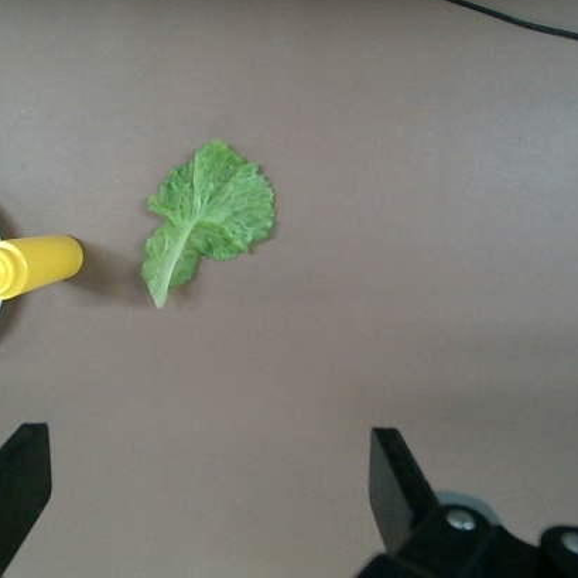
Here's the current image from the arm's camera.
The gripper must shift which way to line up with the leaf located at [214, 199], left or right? I'd say left.
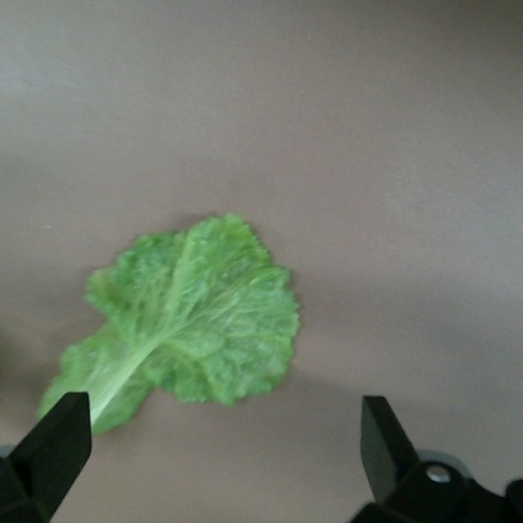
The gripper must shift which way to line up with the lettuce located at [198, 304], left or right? I'd say left.
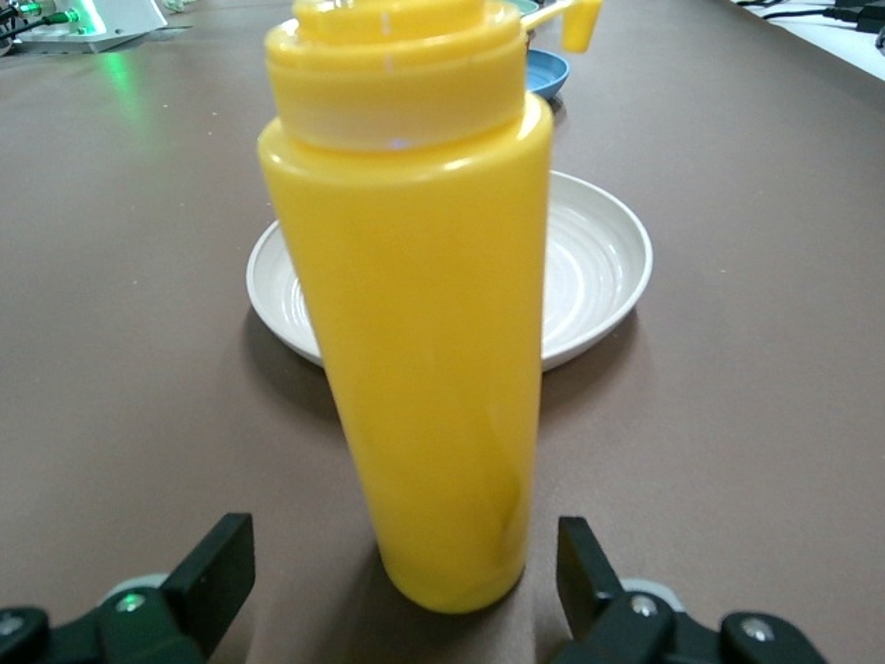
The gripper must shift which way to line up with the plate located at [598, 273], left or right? I'd say right.
